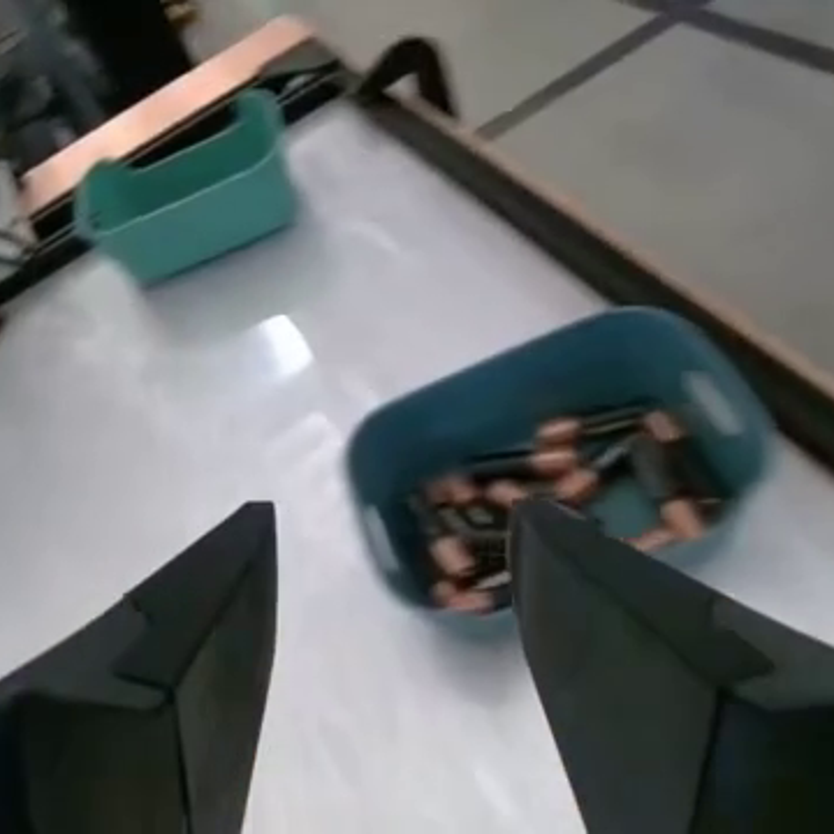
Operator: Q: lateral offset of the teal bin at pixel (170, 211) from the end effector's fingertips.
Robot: 0.113 meters left
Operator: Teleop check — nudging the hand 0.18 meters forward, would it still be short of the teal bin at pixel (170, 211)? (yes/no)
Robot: yes
